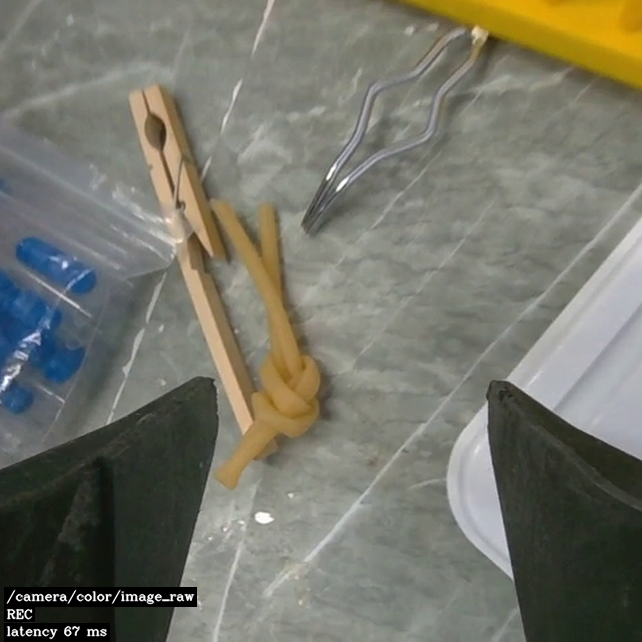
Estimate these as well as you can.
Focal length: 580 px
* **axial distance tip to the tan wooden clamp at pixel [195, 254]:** 10.5 centimetres
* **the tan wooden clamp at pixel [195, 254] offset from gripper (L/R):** 7.3 centimetres to the left
